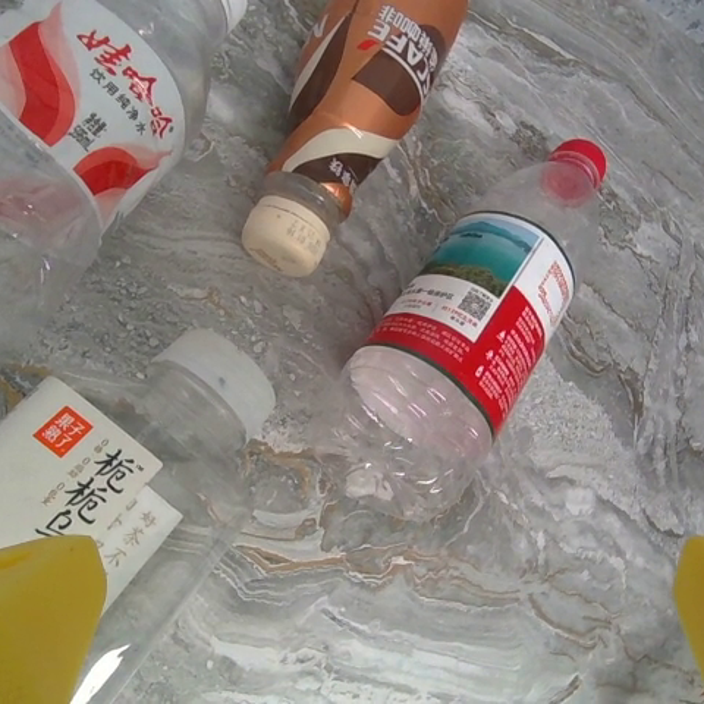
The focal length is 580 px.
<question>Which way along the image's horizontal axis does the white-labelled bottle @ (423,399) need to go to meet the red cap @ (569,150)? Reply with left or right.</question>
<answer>right</answer>
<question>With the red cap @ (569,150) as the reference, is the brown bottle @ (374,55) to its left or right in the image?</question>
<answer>left</answer>
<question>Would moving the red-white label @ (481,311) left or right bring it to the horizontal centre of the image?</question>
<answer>left</answer>
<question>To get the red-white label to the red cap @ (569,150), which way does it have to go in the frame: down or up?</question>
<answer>up</answer>
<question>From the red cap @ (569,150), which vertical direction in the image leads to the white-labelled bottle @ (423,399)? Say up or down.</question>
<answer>down</answer>
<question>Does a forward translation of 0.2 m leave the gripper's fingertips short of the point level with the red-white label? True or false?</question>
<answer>false</answer>
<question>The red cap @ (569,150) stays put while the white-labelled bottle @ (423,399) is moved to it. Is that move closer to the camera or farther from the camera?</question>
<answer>farther</answer>
